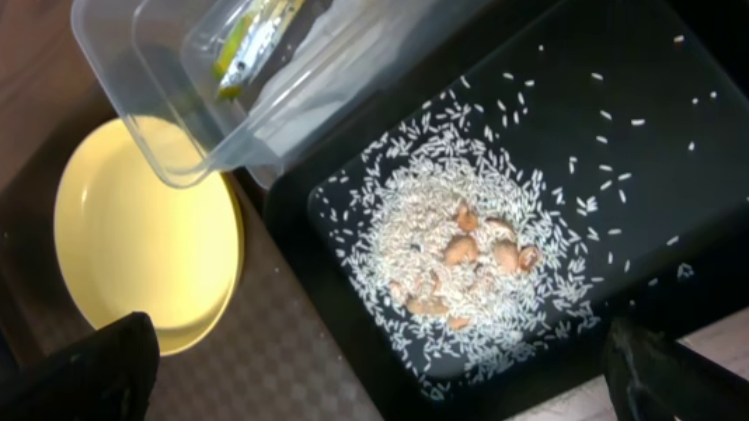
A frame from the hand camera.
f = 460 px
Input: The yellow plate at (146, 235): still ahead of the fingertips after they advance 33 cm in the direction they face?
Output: No.
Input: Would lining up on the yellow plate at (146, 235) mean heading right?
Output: No.
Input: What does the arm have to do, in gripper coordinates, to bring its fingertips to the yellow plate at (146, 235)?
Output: Left: 18.8 cm, down: 11.6 cm, forward: 24.7 cm.
